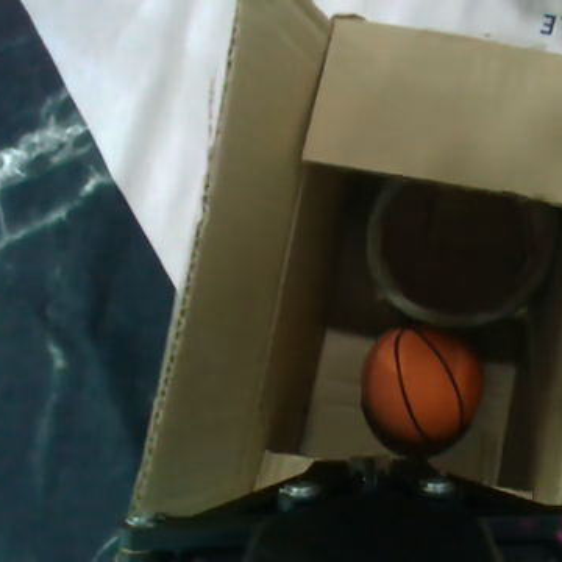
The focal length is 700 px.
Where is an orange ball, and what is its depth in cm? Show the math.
Position in the image: (420, 381)
Edge pixels: (362, 391), (481, 391)
Size in the image = 481 - 362 = 119 px
Real size ≈ 5.5 cm
Distance from the camera = focal length * real size / size in the image = 700 * 5.5 / 119 = 32.4 cm
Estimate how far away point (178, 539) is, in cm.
11.1
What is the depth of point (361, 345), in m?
0.376
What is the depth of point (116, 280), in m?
0.392
